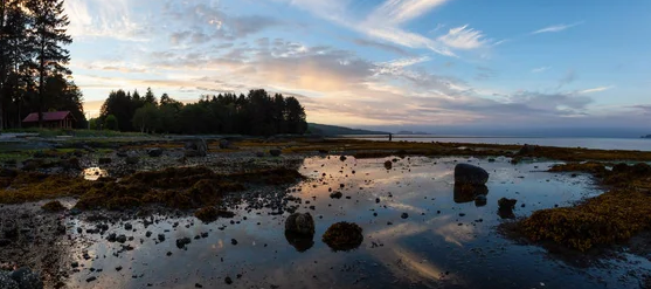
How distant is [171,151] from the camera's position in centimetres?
4966

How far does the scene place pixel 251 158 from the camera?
43.6 metres

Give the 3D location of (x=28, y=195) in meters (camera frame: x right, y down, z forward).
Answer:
(-15.16, 2.62, 17.73)

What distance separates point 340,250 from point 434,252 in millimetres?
3144

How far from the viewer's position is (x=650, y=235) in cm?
1344

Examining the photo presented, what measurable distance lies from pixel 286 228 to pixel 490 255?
7.21 metres

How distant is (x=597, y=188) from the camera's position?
2468cm

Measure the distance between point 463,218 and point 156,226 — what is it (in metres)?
13.4

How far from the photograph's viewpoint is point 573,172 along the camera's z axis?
34120mm

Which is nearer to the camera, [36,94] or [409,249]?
[409,249]

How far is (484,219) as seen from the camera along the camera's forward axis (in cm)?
1610

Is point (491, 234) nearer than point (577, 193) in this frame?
Yes

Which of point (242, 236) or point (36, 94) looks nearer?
point (242, 236)

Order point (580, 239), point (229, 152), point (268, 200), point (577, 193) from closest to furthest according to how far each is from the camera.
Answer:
point (580, 239) → point (268, 200) → point (577, 193) → point (229, 152)

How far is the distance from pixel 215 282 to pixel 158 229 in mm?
5531

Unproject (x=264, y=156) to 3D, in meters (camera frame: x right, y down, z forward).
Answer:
(-8.44, 1.62, 48.32)

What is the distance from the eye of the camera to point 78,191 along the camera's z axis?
1961 cm

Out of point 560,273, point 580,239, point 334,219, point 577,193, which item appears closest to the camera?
point 560,273

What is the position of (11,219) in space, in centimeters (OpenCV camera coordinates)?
(-1267, 301, 1399)

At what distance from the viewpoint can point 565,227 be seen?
13097 millimetres

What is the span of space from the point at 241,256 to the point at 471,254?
7513 mm

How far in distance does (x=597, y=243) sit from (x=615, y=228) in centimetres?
147

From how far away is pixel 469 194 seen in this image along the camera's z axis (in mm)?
21862
